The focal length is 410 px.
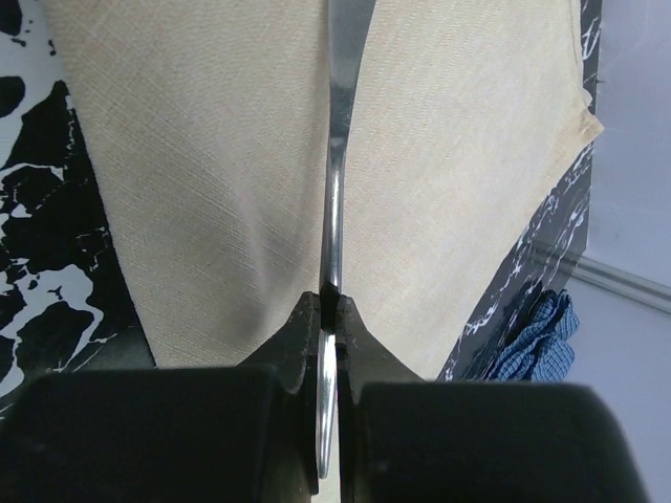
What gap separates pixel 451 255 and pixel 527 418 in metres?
0.232

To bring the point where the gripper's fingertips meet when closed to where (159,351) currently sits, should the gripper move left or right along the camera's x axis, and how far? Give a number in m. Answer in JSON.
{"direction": "left", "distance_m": 0.054}

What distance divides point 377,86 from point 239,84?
0.060 metres

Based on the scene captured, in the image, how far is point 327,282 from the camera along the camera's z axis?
15.1 cm

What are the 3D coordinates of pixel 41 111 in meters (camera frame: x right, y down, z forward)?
(-0.063, -0.030, 0.086)

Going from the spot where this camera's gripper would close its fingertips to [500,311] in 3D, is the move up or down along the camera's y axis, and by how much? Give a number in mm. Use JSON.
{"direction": "down", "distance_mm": 35}

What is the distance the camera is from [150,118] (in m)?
0.098

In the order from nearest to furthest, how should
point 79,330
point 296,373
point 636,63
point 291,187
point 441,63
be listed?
point 296,373, point 79,330, point 291,187, point 441,63, point 636,63

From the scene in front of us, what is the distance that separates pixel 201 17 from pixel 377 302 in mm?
150

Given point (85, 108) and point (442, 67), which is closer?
point (85, 108)

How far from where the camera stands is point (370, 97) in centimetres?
15.1

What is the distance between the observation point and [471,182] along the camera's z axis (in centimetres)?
23.9

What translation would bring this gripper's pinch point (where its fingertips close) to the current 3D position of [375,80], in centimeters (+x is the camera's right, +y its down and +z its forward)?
(1.6, -8.4, 0.1)

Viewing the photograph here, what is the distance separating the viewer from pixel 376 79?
0.491 feet

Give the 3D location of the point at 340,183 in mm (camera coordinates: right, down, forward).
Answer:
(1, -26, 149)

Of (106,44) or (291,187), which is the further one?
(291,187)

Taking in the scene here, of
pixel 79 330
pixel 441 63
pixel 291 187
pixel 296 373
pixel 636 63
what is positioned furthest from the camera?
pixel 636 63

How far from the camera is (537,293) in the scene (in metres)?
0.474

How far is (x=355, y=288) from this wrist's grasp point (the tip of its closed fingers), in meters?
0.045

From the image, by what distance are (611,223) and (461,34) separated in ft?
1.472

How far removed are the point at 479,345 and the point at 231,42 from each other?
0.353 metres

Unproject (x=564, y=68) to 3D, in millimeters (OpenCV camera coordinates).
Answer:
(154, -126, 273)

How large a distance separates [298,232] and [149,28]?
3.08 inches

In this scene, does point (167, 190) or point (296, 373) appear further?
point (167, 190)

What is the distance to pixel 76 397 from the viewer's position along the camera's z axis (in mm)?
33

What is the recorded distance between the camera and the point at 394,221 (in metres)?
0.195

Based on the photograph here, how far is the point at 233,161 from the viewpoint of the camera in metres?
0.120
